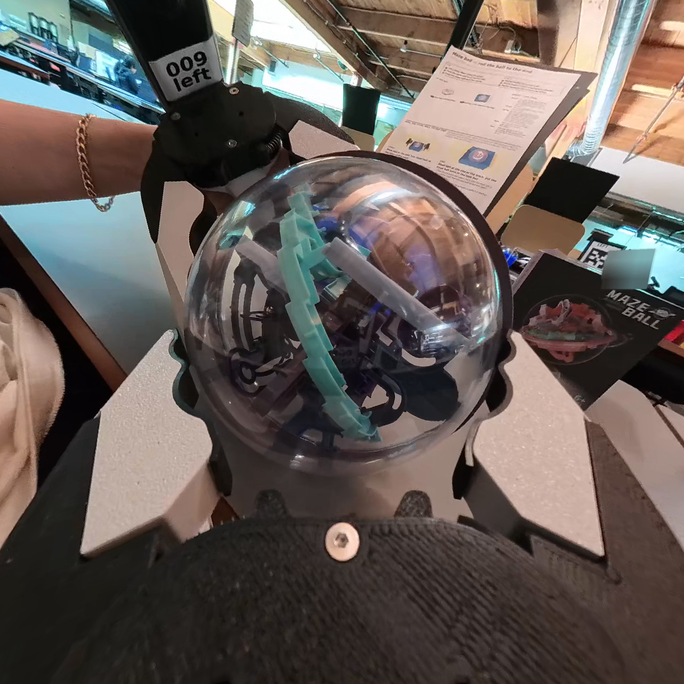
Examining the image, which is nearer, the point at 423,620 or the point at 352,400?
the point at 423,620

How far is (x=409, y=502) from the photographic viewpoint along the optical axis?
0.06 meters

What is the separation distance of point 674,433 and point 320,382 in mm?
687

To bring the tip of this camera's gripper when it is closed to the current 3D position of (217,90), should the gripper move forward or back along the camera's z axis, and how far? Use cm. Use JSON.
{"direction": "forward", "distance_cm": 3.2}

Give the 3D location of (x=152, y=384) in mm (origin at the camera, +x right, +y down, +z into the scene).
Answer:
(-58, 13, 89)

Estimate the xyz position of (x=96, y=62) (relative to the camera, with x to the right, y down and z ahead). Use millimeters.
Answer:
(-3504, -3988, 4100)

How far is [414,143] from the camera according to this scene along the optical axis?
63.1 cm

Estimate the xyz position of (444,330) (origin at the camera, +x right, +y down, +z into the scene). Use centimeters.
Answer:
(3.7, -0.4, 10.5)

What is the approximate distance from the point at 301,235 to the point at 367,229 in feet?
0.08

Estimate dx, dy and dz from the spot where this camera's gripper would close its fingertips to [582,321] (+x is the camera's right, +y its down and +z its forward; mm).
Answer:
(318, -13, 227)

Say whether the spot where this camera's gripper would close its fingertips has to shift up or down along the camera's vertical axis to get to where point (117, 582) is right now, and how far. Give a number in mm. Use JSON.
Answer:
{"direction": "down", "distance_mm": 55}

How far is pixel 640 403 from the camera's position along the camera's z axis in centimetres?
53.4

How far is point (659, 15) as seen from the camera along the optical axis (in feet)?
8.90

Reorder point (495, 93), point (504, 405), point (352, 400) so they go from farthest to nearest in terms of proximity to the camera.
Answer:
point (495, 93) → point (352, 400) → point (504, 405)

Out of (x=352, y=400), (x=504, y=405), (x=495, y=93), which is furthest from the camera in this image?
(x=495, y=93)

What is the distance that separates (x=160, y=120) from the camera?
0.591 feet

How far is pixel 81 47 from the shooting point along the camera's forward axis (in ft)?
13.38

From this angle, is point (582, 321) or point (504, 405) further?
point (582, 321)

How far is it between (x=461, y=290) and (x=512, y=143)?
25.34 inches

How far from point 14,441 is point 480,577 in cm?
24.8

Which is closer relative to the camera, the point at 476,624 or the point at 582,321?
the point at 476,624

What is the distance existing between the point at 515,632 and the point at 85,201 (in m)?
0.57

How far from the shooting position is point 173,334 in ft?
0.37

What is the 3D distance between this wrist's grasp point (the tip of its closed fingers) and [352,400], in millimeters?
59

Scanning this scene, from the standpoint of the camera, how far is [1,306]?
24.1cm

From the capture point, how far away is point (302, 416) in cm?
11.0

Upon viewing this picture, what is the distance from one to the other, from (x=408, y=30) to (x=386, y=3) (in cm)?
52.4
